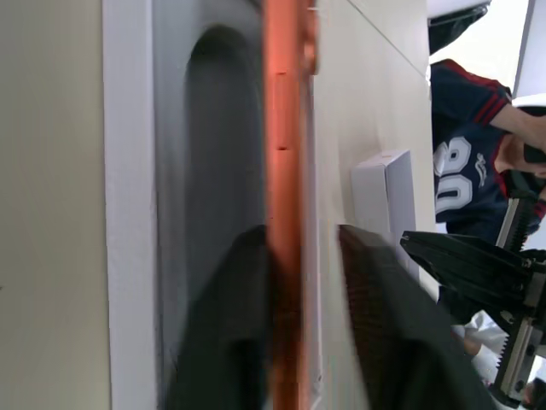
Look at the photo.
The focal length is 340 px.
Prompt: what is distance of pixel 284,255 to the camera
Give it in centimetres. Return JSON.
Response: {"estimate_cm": 7.7}

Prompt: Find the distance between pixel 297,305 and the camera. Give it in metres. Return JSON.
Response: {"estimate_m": 0.075}

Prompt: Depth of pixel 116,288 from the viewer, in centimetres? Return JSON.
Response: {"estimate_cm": 9.8}

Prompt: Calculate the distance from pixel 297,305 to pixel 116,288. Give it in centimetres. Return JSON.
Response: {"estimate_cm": 5.6}

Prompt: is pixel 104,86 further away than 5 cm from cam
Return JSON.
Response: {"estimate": true}

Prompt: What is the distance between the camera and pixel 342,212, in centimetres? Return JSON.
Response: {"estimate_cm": 25.4}

